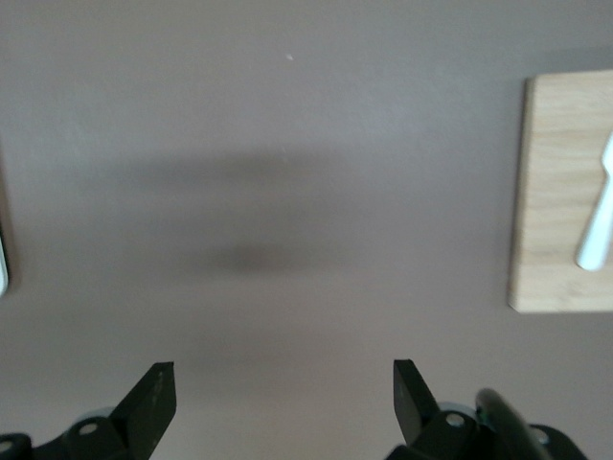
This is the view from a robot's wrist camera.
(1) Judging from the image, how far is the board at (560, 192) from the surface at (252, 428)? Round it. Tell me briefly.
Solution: Around 17 inches, point to point.
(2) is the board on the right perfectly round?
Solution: no, the board has straight edges and a squarish corner.
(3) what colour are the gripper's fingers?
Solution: black
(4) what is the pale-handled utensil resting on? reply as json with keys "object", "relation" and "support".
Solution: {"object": "pale-handled utensil", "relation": "on", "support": "wooden board"}
